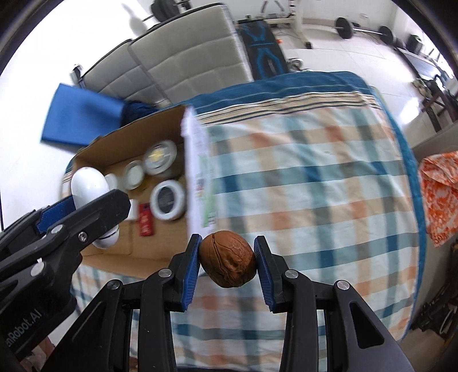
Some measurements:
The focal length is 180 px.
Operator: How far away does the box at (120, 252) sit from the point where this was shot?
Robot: That's 35.0 cm.
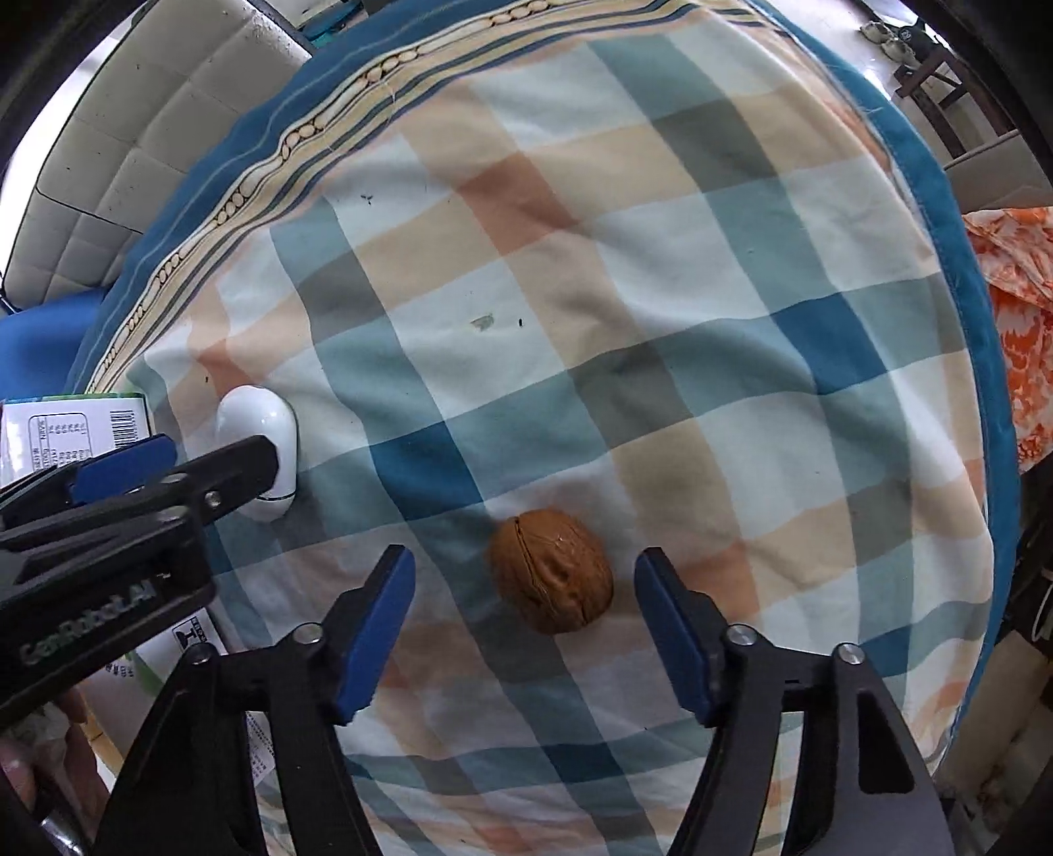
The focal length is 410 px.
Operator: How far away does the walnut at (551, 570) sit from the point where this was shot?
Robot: That's 10.9 cm.
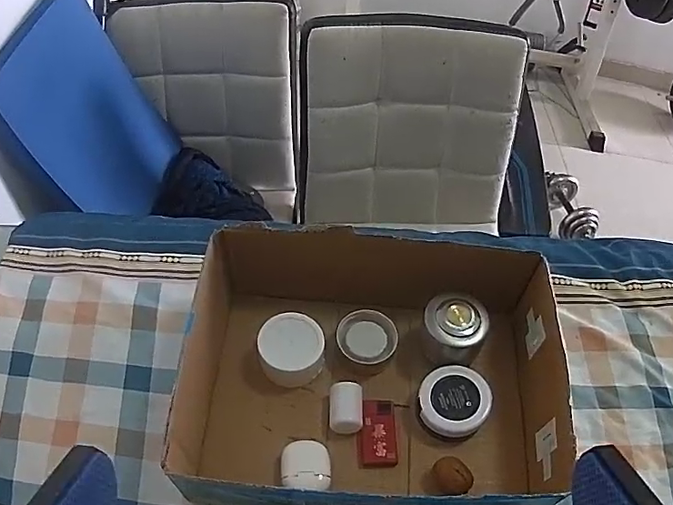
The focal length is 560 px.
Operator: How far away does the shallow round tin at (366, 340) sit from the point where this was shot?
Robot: That's 57.2 cm.
